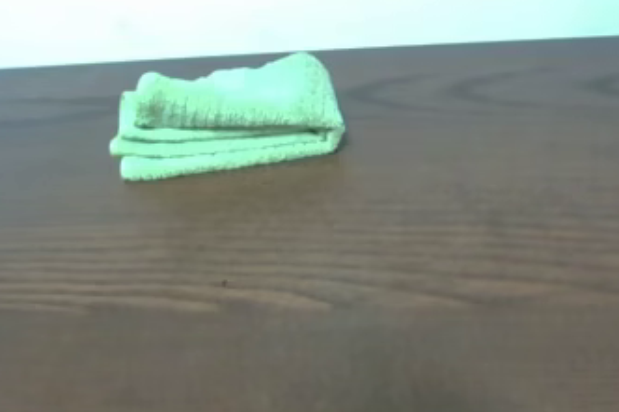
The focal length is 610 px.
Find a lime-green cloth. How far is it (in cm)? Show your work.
Pixel: (245, 116)
Endpoints: (117, 130), (337, 101)
Size in the image = √((337 - 117)² + (130 - 101)²) = 222 px
Actual size ≈ 15.5 cm
Distance = focal length × actual size / size in the image = 610 × 15.5 / 222 = 42.6 cm
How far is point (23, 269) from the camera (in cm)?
36.8
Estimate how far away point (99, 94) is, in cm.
55.0
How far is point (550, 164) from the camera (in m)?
0.41
